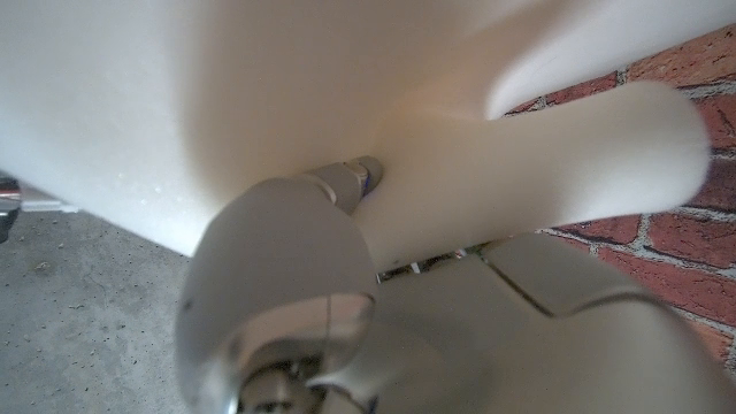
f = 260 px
I'm trying to figure out how much farther back point 117,376 is than point 654,61. Any idea? I need it in cm. 21.5 centimetres
Estimate depth: point 590,239. I need it in cm. 44.2 centimetres
What's the as-the-crow-flies distance from point 78,392 to point 121,331? I need it in cm. 16.6 centimetres
What is the depth value of point 114,369? I need it in cm. 54.9 centimetres
Does point 78,392 fall at a range of less than 42 centimetres from the camera? no
How far is point 121,331 from me, looking through this camera? I need it in cm. 53.1 centimetres
